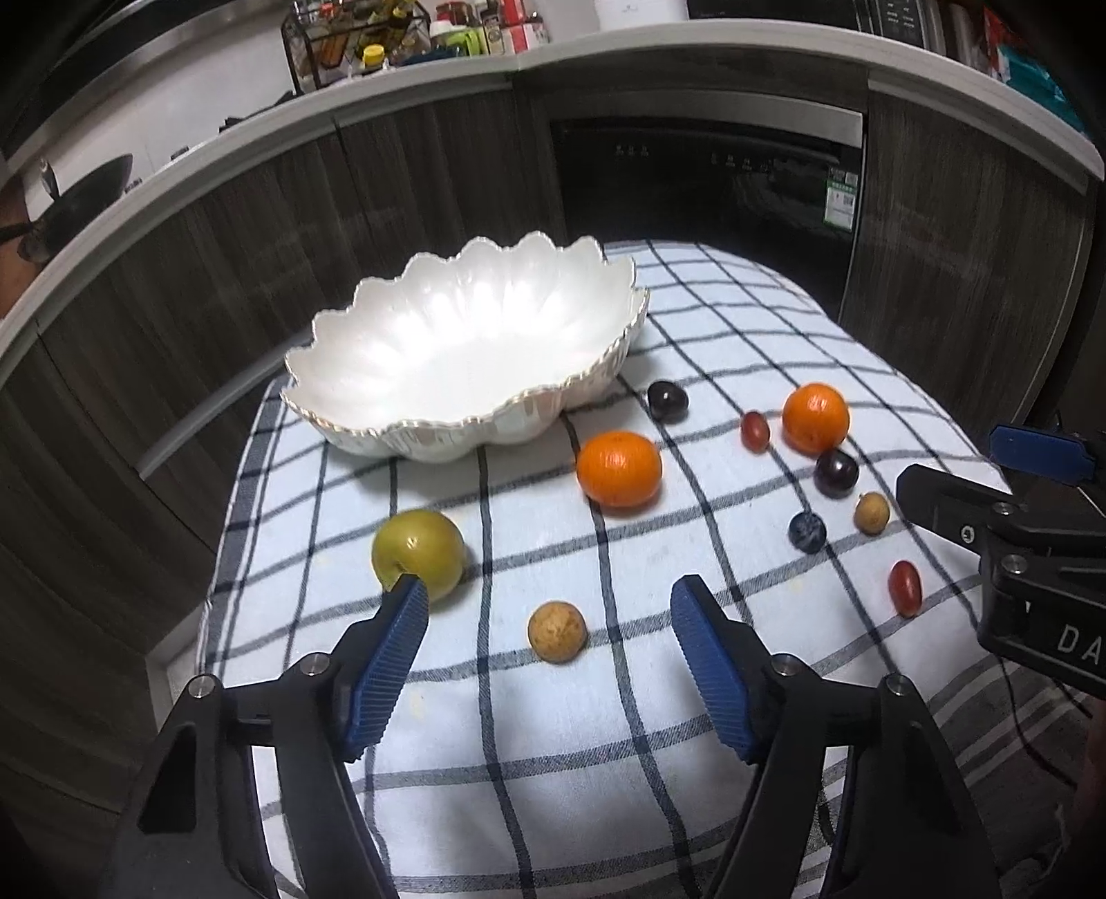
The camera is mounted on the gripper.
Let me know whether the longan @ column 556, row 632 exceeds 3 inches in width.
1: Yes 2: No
2: No
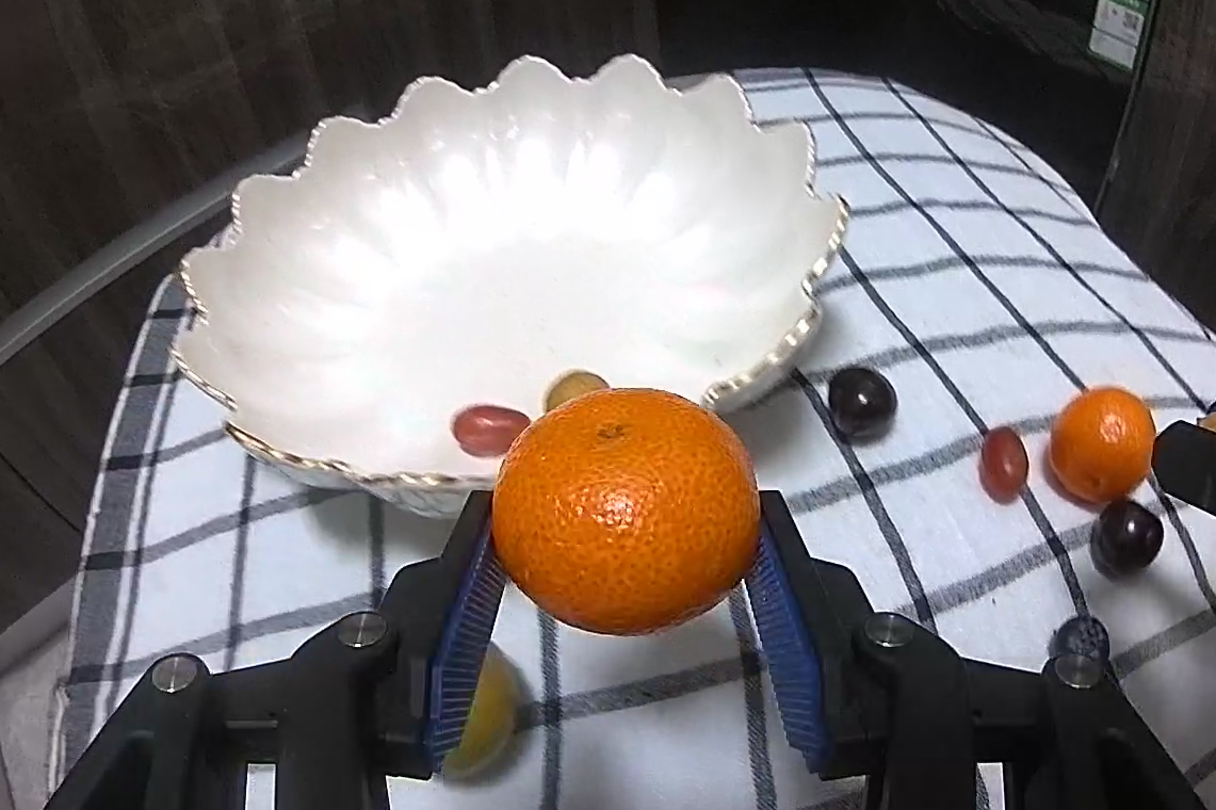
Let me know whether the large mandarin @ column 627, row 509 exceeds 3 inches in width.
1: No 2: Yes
1: No
